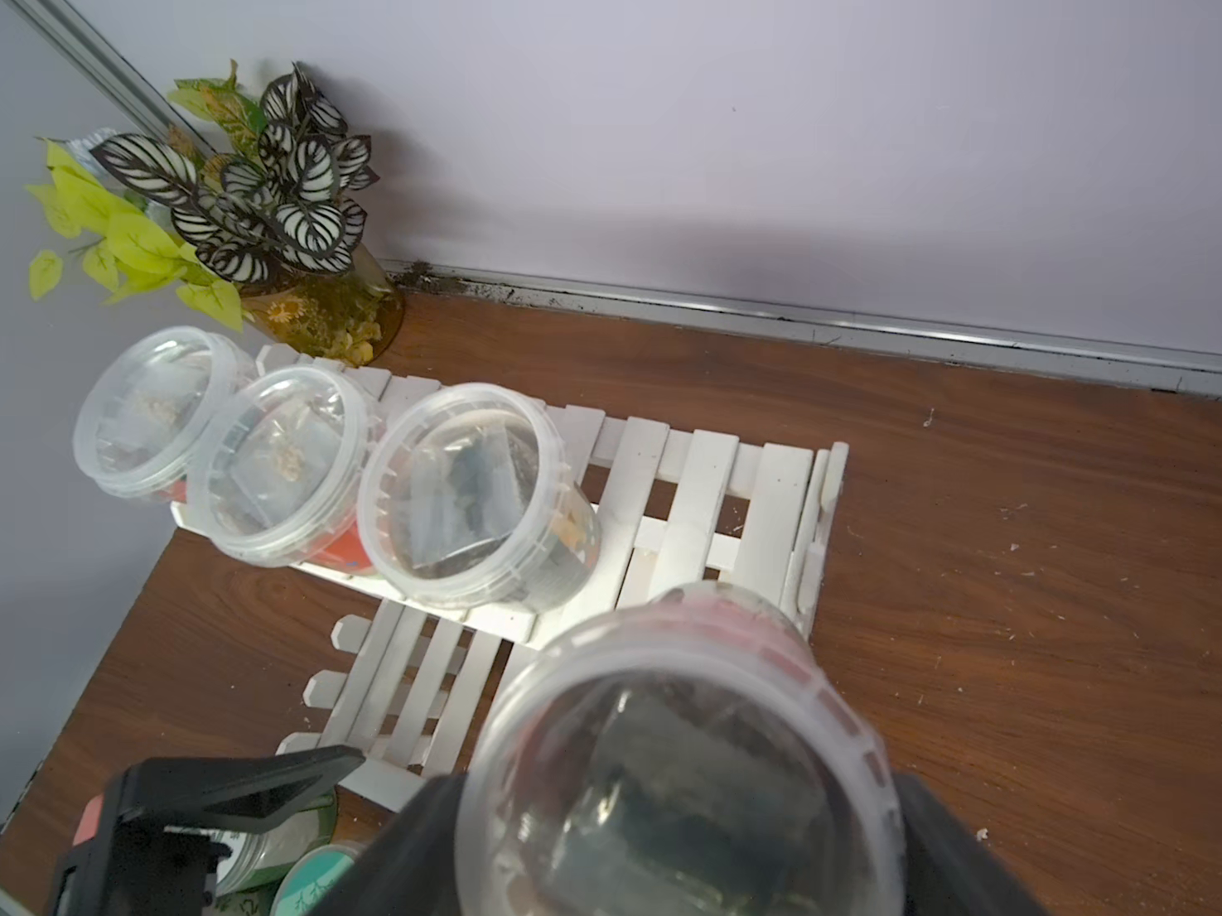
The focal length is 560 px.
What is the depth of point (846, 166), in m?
0.423
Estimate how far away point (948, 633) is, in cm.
44.3
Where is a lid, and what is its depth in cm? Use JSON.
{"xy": [285, 445], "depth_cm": 20.1}
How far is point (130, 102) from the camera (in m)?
0.582
